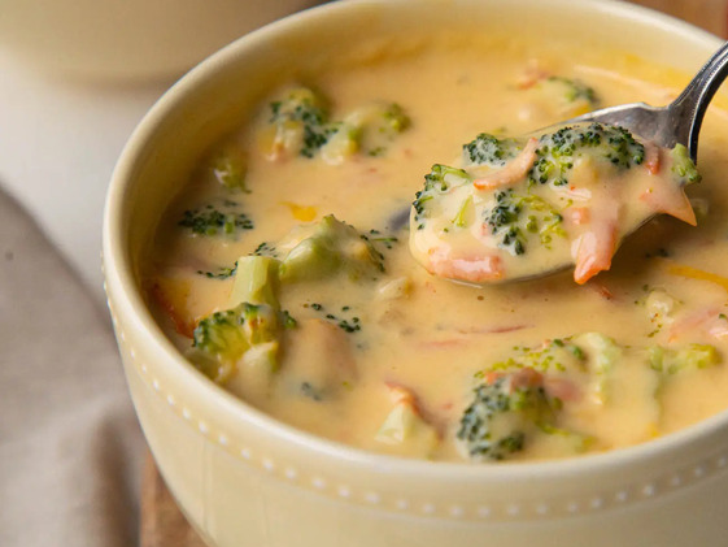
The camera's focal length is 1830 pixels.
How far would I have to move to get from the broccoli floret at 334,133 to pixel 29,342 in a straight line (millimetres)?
They're about 89 mm apart.

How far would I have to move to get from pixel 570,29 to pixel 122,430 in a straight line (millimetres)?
They're about 122 mm apart.

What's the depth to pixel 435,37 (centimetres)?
36.7 cm from the camera.

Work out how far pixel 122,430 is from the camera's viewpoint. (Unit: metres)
I'd say 0.375 m.

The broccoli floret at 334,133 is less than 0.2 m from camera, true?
no

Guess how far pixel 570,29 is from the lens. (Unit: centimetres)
It's about 36.5 cm away.

